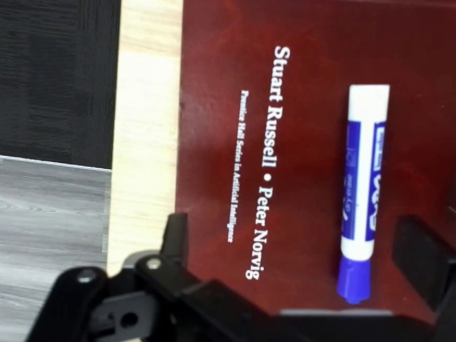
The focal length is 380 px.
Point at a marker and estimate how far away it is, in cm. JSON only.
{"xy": [367, 95], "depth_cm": 18.9}
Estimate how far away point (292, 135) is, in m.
0.211
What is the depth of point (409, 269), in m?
0.148
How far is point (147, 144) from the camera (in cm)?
24.9
